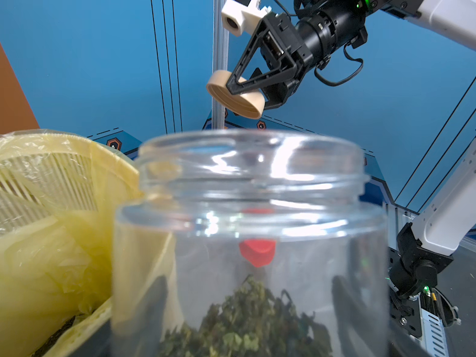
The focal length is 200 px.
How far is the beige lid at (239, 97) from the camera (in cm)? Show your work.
Real span: about 8.0 cm
Edge pixels: (210, 78), (262, 111)
Apparent span = sqrt((262 - 210)^2 + (111 - 78)^2) = 62 px
Distance = focal length * real span / apparent span = 200 * 8.0 / 62 = 25.8 cm
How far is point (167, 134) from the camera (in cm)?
73.0
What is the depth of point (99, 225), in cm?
26.9
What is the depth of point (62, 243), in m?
0.276
